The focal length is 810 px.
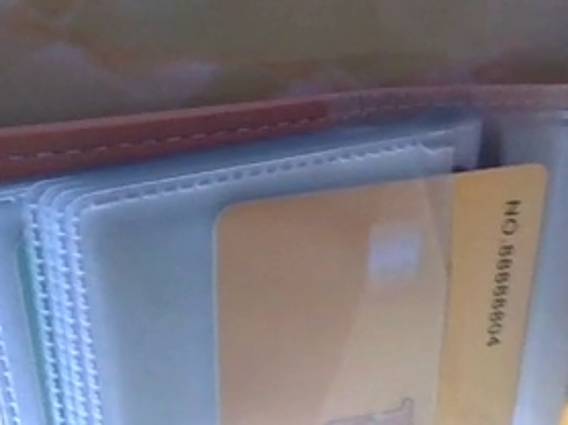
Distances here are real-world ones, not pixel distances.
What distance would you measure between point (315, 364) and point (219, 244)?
0.079 feet

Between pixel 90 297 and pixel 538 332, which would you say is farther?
pixel 538 332

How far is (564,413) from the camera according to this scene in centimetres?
13.8

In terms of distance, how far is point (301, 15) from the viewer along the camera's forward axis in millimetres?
107

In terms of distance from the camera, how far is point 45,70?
9.5cm

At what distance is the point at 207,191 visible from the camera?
0.311ft

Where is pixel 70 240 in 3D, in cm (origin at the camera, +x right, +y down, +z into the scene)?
(-2.3, 0.3, 9.0)

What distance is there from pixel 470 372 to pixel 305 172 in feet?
0.156

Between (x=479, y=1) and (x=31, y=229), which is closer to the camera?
(x=31, y=229)

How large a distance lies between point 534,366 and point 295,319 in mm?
50

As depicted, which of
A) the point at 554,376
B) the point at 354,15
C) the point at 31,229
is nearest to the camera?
the point at 31,229

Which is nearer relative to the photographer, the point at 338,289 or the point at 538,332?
the point at 338,289

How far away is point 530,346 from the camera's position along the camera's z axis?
130 mm

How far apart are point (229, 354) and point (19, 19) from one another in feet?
0.150

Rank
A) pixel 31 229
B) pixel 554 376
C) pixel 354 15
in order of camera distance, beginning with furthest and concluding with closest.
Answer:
pixel 554 376, pixel 354 15, pixel 31 229

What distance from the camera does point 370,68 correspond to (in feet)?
0.377

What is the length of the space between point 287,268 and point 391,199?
1.7 cm

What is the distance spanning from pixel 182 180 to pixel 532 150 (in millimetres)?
54

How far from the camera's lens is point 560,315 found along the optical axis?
131 millimetres

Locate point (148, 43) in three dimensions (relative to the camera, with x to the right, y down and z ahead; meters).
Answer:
(-0.016, -0.020, 0.099)

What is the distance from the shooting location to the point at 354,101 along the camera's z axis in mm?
113

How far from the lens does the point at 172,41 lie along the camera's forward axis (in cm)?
10.1

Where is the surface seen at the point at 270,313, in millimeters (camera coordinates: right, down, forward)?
(-2, 13, 104)
